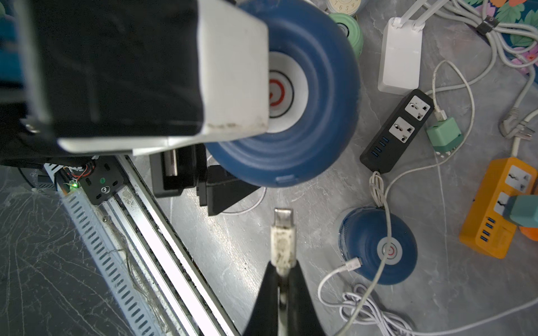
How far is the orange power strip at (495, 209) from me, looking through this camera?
30.7cm.
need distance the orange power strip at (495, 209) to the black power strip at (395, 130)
19.6cm.
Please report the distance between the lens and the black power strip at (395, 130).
33.1cm.
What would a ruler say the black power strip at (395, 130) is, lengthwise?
16.3cm.
